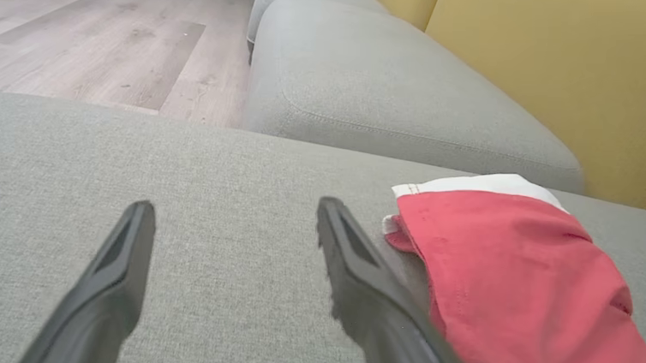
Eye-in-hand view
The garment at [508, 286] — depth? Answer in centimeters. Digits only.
26.5

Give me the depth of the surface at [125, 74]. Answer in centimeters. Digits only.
141.6

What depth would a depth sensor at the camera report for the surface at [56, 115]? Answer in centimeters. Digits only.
38.6

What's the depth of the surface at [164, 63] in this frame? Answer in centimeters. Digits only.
161.0

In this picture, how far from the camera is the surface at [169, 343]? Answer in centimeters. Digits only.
21.2

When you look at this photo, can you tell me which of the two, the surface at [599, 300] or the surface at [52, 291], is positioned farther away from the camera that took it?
surface at [599, 300]

